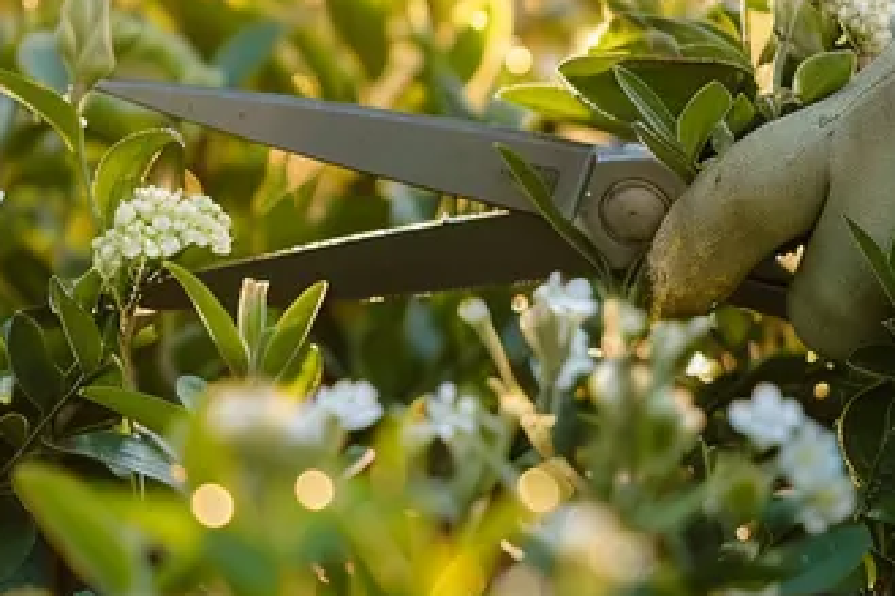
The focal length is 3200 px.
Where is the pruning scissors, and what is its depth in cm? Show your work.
Pixel: (439, 167)
Edge pixels: (102, 85), (787, 276)
Size in the image = √((787 - 102)² + (276 - 85)²) = 711 px
Physical size ≈ 16.8 cm
Distance from the camera = focal length × physical size / size in the image = 3200 × 16.8 / 711 = 75.6 cm
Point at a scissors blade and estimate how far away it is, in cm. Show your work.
Pixel: (376, 140)
Edge pixels: (104, 85), (588, 178)
Size in the image = √((588 - 104)² + (178 - 85)²) = 493 px
Physical size ≈ 11.7 cm
Distance from the camera = focal length × physical size / size in the image = 3200 × 11.7 / 493 = 75.9 cm
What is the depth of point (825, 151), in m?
0.73
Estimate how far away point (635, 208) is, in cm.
74.5
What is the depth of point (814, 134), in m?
0.73
